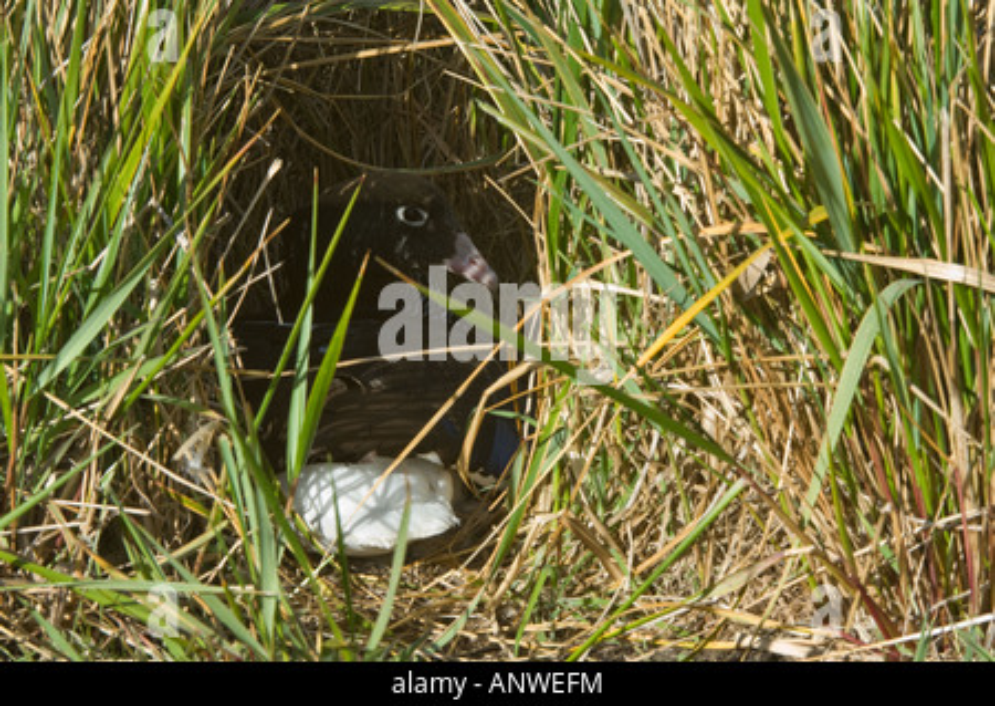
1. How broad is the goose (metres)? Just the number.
0.19
